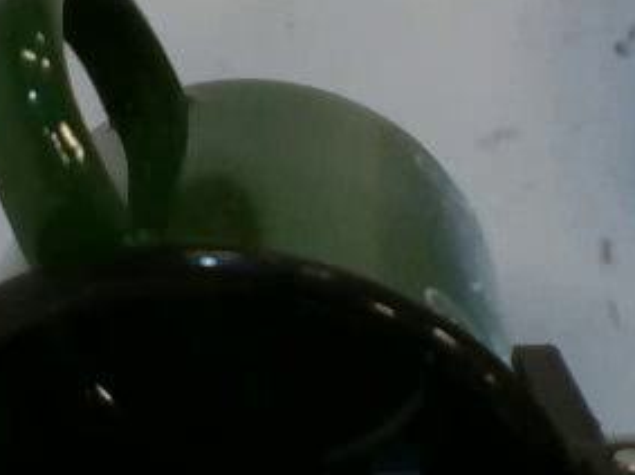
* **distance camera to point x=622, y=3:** 0.269 meters.
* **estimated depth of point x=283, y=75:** 0.288 meters.
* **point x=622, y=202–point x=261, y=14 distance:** 0.086 meters.
